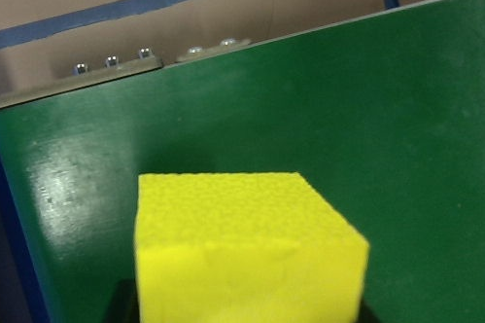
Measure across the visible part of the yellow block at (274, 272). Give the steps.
Real span ~ 6.3 cm
Edge pixels: (136, 272), (364, 272)
Apparent span = 364 - 136 = 228 px
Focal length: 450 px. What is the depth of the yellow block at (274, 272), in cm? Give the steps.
Distance = focal length * real span / apparent span = 450 * 6.3 / 228 = 12.4 cm
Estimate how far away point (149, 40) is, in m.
0.25
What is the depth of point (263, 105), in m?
0.19
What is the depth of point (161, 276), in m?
0.12
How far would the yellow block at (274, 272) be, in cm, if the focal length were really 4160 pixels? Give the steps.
Distance = focal length * real span / apparent span = 4160 * 6.3 / 228 = 114.9 cm
